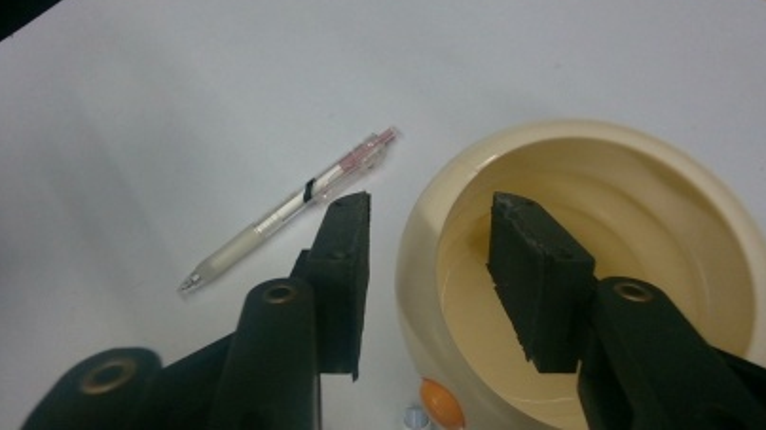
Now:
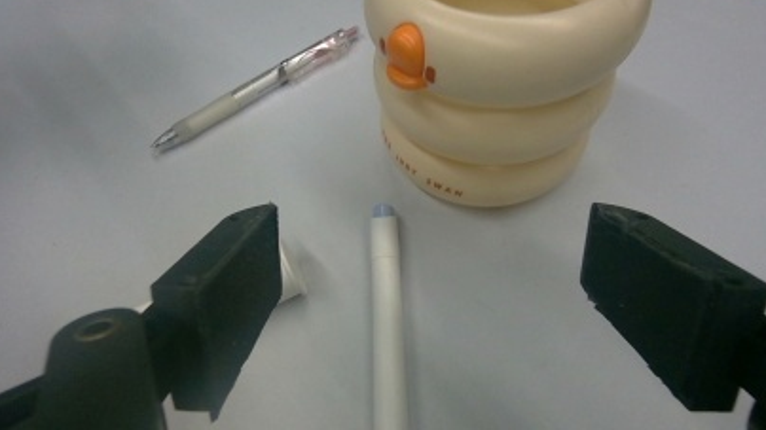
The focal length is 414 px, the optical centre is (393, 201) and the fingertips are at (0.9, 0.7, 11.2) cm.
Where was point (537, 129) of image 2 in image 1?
out of view
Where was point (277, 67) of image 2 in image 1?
[303, 190]
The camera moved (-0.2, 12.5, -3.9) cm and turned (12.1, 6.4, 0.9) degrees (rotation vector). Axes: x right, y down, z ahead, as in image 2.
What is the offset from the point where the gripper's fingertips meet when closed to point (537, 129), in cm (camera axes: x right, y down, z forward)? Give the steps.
Match in image 1: out of view, so can't triangulate
Depth by eye ~ 15.0 cm
Right of the camera = (x - centre x) * depth / focal length = (537 - 393) * 15.0 / 414 = 5.2 cm
Down from the camera = (y - centre y) * depth / focal length = (129 - 201) * 15.0 / 414 = -2.6 cm
Offset = (right, down, depth) - fingertips = (5.2, -2.6, 15.0) - (0.9, 0.7, 11.2) = (4.3, -3.3, 3.8) cm
Between the fingers? no
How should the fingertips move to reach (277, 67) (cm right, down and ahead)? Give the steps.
Match in image 1: (303, 190)
Lens distortion: small
Corrected for the turn = (303, 190) rotated by (-12.1, -6.4, -0.9) degrees = (251, 281)
Parallax in y = 281 - 67 = 214 px
Pixels from centre = 281 - 201 = 80 px
Depth = (focal length * move down - pixels from centre * move ahead) / parallax = (414 * 12.5 - 80 * (-3.9)) / 214 = (5175 - (-312)) / 214 = 5487 / 214 = 25.6 cm
Right of the camera = (x - centre x) * depth / focal length = (277 - 393) * 25.6 / 414 = -7.2 cm
Down from the camera = (y - centre y) * depth / focal length = (67 - 201) * 25.6 / 414 = -8.3 cm
Offset = (right, down, depth) - fingertips = (-7.2, -8.3, 25.6) - (0.9, 0.7, 11.2) = (-8.1, -9.0, 14.4) cm
Between the fingers? no
